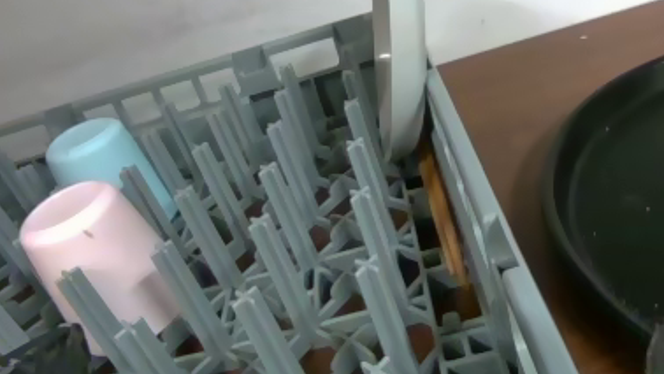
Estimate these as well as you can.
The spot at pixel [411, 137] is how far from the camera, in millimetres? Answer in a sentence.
The distance between the lens and the spot at pixel [411, 137] is 378 mm.
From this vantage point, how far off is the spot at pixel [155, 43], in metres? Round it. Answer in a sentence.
The spot at pixel [155, 43] is at a depth of 0.60 m.
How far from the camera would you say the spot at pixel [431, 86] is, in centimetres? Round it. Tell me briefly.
The spot at pixel [431, 86] sits 33 cm from the camera.
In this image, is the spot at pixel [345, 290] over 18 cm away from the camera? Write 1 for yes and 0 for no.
1
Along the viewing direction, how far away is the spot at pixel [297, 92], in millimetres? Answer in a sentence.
Seen from the camera, the spot at pixel [297, 92] lies at a depth of 517 mm.
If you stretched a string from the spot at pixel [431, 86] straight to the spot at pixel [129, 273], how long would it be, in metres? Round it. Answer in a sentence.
As the crow flies, the spot at pixel [431, 86] to the spot at pixel [129, 273] is 0.20 m.
